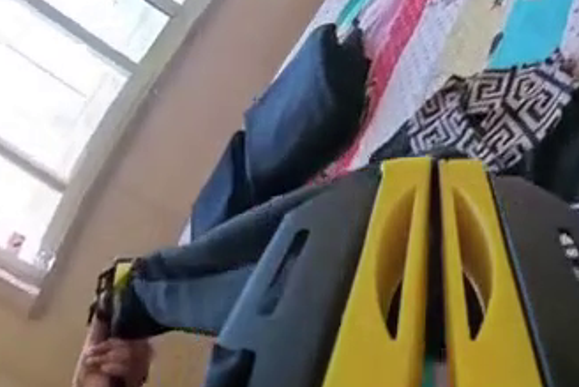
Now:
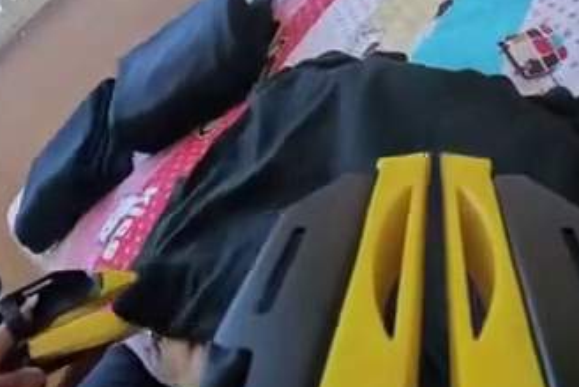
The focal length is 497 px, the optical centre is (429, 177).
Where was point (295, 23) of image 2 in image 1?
[382, 63]
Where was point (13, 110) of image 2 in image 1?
[163, 156]
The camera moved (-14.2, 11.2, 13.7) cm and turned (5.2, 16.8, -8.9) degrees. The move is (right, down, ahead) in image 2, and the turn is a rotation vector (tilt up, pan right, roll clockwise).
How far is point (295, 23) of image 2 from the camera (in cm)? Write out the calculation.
Same point in image 1: (382, 63)
Lens distortion: too large to triangulate
Estimated depth ≈ 103.0 cm
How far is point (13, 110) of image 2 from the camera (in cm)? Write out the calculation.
Same point in image 1: (163, 156)
Lens distortion: too large to triangulate
Estimated depth ≈ 164.8 cm
